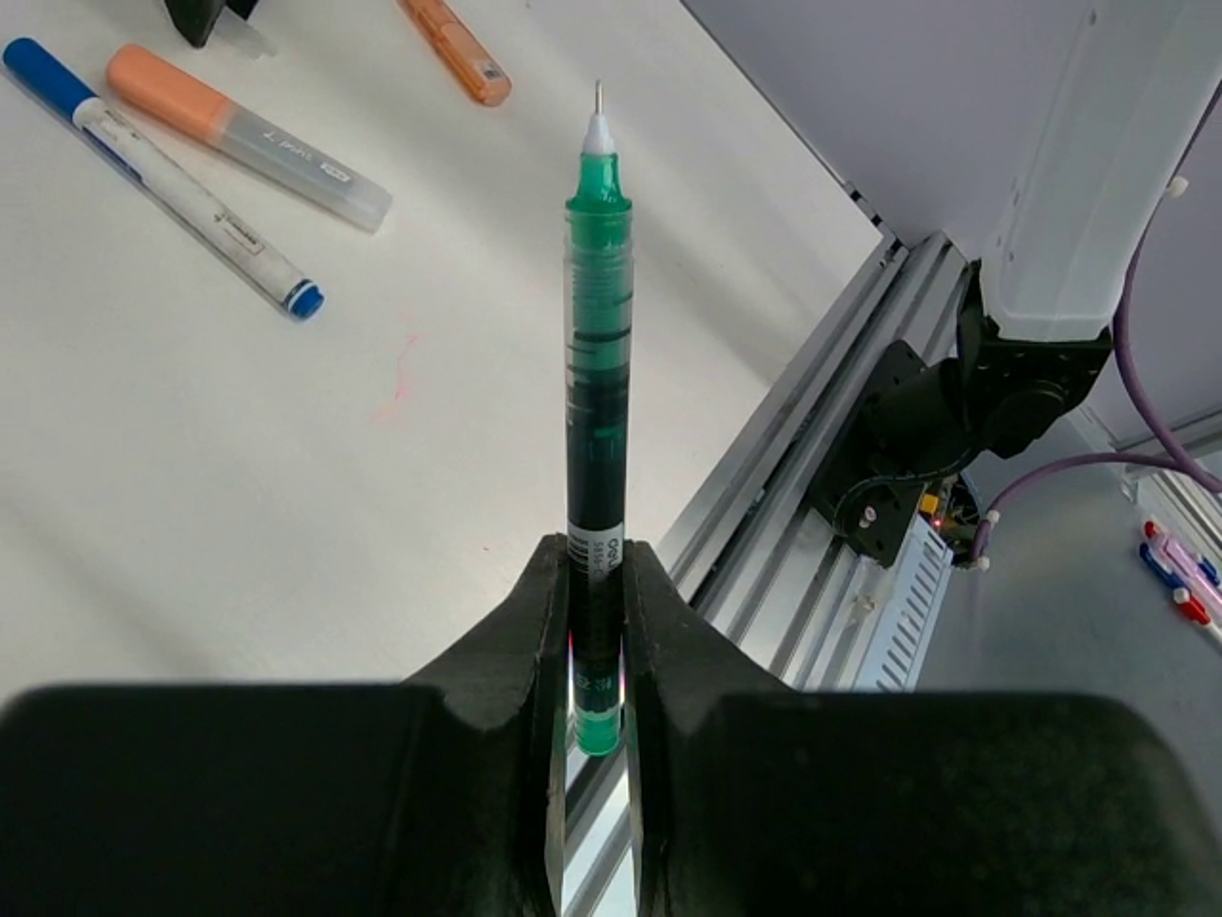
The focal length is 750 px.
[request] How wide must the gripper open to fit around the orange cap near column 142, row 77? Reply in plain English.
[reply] Maybe 0.021 m.
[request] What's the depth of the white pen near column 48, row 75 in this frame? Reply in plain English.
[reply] The camera is 0.283 m from the white pen near column 48, row 75.
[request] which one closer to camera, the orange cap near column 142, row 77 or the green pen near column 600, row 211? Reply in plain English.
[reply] The green pen, it seems.
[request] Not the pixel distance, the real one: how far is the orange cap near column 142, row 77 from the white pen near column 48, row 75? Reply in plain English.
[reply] Approximately 0.031 m.
